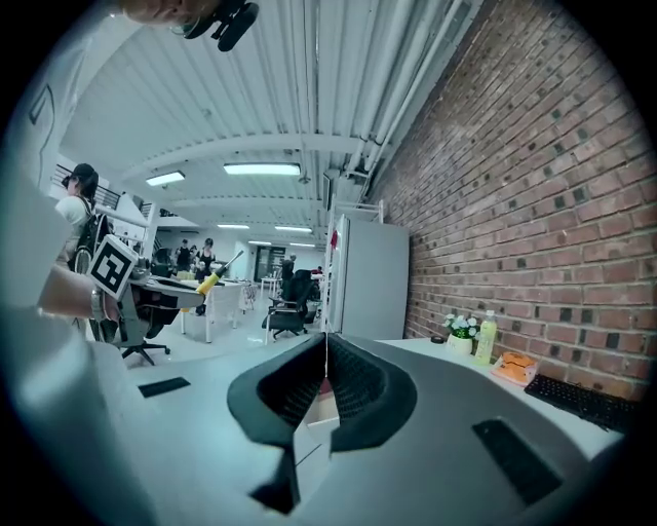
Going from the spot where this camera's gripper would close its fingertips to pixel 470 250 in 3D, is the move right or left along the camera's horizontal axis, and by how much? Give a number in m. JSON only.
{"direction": "right", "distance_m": 0.715}

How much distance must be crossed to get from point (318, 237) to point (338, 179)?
1.951 m

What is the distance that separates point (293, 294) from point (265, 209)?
2814mm

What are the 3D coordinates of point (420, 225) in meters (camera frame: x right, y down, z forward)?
(0.700, -0.275, 1.088)

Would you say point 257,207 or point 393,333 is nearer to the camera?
point 393,333

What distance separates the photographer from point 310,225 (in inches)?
163.65

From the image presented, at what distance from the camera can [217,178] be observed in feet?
8.847

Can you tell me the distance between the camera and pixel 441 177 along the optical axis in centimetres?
81.8

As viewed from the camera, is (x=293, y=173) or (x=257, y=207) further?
(x=257, y=207)

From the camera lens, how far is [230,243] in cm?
403.4

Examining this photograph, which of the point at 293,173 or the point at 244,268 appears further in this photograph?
the point at 244,268

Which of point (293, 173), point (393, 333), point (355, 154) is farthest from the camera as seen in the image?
point (293, 173)

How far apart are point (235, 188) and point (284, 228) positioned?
5.150 feet

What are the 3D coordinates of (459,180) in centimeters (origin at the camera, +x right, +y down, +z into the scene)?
(73.8, -45.9, 67.5)

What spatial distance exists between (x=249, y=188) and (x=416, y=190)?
342.6cm

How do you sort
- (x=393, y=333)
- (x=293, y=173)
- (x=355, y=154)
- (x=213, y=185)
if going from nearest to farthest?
1. (x=393, y=333)
2. (x=355, y=154)
3. (x=293, y=173)
4. (x=213, y=185)

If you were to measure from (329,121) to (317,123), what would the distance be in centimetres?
15.4

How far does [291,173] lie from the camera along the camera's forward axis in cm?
204.0

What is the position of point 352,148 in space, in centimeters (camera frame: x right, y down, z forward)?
(30.3, -146.7, 176.4)

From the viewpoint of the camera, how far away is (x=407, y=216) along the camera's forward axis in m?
1.291

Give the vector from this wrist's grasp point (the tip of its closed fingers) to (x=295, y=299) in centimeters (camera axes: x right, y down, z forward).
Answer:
(-49.5, 51.0, 212.3)

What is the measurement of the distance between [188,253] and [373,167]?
521.5 centimetres

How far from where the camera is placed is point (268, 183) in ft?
9.770

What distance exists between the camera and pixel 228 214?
12.688 feet

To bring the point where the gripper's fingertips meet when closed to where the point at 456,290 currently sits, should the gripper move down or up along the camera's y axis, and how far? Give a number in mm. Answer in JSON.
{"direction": "down", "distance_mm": 105}

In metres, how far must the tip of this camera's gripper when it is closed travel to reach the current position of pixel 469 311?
0.868

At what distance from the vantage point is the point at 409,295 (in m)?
1.182
